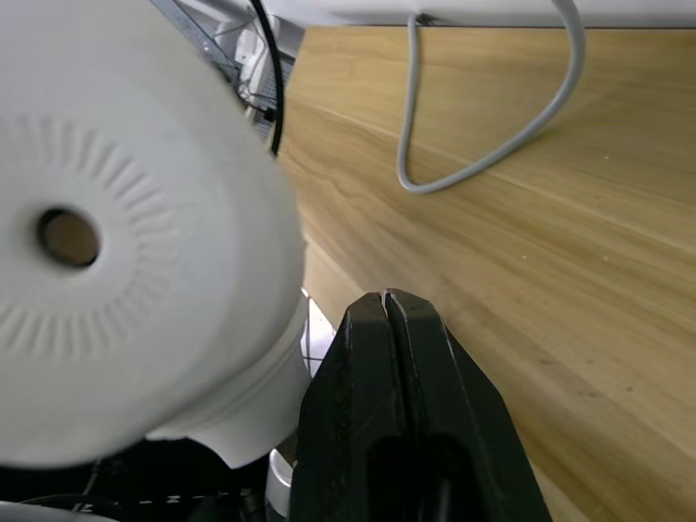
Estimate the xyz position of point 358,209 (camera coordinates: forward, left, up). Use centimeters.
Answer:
(42.9, -1.1, 5.0)

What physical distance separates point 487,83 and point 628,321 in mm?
195

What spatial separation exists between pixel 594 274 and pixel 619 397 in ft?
0.21

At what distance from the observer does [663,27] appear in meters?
0.23

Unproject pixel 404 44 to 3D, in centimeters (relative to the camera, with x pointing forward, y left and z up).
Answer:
(40.8, -5.4, 20.8)

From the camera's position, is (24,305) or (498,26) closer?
(24,305)

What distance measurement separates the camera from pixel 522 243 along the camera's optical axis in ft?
0.89

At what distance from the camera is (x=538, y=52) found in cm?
28.1

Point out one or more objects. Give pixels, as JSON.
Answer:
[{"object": "grey cable", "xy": [496, 156]}]

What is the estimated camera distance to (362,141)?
44.3cm

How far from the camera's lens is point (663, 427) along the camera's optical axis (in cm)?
19.9

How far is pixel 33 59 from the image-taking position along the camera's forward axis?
6.1cm

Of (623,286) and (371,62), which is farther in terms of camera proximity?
(371,62)

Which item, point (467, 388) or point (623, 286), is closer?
point (467, 388)

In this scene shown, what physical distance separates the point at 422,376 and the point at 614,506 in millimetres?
218

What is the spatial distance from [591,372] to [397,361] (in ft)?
0.68

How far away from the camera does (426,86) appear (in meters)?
0.37

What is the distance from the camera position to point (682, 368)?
19.7 centimetres
